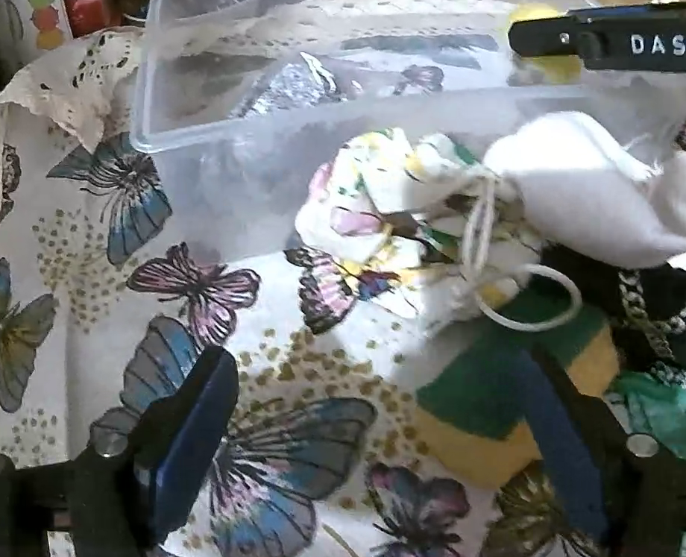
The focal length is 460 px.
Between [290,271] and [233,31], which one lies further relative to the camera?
[233,31]

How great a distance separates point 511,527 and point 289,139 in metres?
0.145

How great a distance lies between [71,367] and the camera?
14.9 cm

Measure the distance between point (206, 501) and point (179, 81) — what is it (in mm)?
233

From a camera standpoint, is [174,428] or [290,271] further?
[290,271]

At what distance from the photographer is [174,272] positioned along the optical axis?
0.586 feet

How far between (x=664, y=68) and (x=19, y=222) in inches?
10.96

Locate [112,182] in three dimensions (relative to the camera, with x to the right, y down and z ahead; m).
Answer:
(-0.116, -0.045, 0.205)

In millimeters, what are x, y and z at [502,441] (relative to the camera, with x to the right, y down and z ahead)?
(46, 49, 125)

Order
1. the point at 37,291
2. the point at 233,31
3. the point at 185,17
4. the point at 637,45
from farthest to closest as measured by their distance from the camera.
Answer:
the point at 233,31 → the point at 185,17 → the point at 37,291 → the point at 637,45

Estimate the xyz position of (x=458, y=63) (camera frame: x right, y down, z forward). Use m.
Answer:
(0.079, -0.148, 0.285)

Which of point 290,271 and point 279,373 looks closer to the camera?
point 279,373

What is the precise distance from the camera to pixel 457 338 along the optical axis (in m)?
0.170

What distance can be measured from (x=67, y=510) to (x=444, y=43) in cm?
34.3

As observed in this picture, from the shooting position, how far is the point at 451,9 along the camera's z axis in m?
0.290

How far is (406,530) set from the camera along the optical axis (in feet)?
0.425

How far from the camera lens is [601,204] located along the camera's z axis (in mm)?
113

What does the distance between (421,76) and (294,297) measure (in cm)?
18.0

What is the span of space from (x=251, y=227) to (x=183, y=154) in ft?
0.152

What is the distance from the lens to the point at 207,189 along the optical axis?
148 mm

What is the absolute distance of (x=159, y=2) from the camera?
0.172 meters

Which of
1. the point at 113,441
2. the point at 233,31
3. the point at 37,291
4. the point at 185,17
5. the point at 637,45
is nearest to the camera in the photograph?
the point at 113,441

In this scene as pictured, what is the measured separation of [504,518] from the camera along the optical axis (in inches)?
5.15
